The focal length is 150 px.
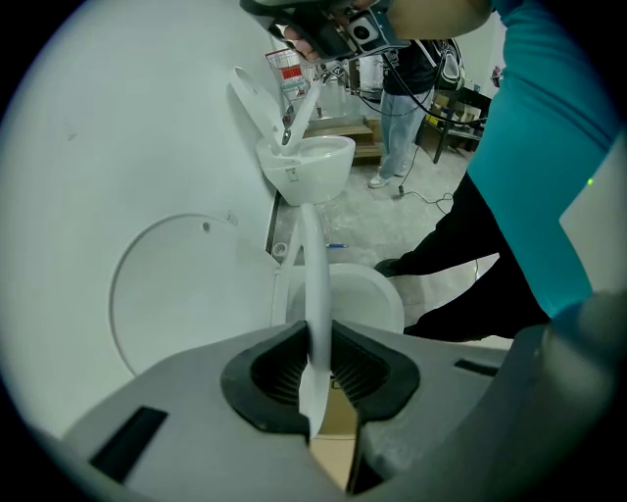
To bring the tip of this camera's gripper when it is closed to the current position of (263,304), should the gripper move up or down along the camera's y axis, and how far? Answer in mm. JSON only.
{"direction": "down", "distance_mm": 99}

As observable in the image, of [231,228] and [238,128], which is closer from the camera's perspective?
[231,228]

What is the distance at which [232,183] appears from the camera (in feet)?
2.11

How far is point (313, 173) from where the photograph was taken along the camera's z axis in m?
0.88

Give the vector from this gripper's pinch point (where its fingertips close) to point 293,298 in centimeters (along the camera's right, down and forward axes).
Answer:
(-7.9, 11.0, 37.9)

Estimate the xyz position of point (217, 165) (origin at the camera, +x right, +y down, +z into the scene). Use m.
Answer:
(-0.426, -0.377, 0.528)

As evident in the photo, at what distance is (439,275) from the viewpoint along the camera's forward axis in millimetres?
755

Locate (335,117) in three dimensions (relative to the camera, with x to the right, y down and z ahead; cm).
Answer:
(25.6, -159.8, 139.9)

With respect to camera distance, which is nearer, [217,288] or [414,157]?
[217,288]

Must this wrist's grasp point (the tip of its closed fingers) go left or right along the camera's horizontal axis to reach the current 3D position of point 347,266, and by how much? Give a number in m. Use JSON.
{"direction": "right", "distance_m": 0.110}

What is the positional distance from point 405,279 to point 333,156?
861mm

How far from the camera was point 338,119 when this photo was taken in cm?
138.2

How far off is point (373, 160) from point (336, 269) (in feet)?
4.19

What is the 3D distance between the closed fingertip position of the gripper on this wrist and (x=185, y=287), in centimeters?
22.9

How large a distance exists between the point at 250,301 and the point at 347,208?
96.7 cm

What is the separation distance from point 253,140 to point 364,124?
4.340 feet

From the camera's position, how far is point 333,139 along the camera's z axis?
91.2 centimetres

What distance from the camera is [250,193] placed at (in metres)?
0.80

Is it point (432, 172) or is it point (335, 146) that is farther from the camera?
point (432, 172)

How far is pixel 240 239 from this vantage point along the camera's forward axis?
33.8 cm

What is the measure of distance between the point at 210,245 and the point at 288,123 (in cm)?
199.3

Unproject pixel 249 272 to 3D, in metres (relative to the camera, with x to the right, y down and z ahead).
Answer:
(-0.165, 0.054, 0.358)

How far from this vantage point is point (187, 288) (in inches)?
7.59

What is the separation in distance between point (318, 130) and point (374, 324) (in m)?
1.91

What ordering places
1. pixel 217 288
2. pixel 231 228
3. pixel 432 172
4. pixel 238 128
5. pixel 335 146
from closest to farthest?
1. pixel 217 288
2. pixel 231 228
3. pixel 238 128
4. pixel 335 146
5. pixel 432 172

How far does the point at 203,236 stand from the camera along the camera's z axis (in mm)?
236

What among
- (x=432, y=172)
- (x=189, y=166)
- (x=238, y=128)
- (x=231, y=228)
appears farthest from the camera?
(x=432, y=172)
